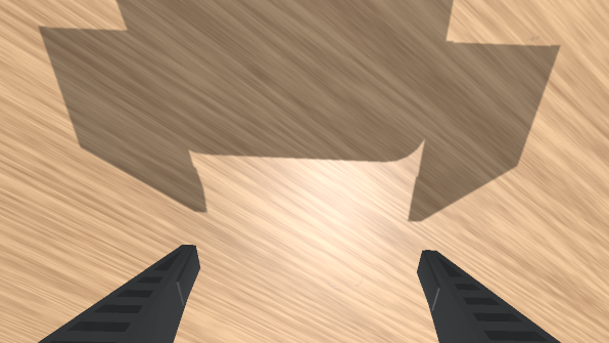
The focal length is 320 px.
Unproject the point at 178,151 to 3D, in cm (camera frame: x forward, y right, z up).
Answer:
(10.4, -4.1, 0.7)

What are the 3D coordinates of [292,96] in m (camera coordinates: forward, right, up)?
(0.094, -0.003, 0.022)

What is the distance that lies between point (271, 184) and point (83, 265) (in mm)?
88

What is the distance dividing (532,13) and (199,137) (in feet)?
0.324

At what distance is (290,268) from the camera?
125mm

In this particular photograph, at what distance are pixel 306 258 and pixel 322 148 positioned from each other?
0.046 meters

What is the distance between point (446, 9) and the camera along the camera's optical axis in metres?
0.082

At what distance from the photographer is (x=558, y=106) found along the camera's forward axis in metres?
0.092

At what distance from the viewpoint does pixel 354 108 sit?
95mm

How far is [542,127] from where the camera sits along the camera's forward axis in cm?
9.5

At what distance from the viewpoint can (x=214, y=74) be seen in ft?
0.304

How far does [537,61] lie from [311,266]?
0.323ft

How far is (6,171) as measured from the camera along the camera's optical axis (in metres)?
0.111

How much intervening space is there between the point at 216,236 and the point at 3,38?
0.085 meters

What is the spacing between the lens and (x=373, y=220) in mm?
113

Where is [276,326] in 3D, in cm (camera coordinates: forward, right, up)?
(14.1, -1.3, -6.9)

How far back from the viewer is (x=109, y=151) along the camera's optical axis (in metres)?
0.105

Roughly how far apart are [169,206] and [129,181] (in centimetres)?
1.5
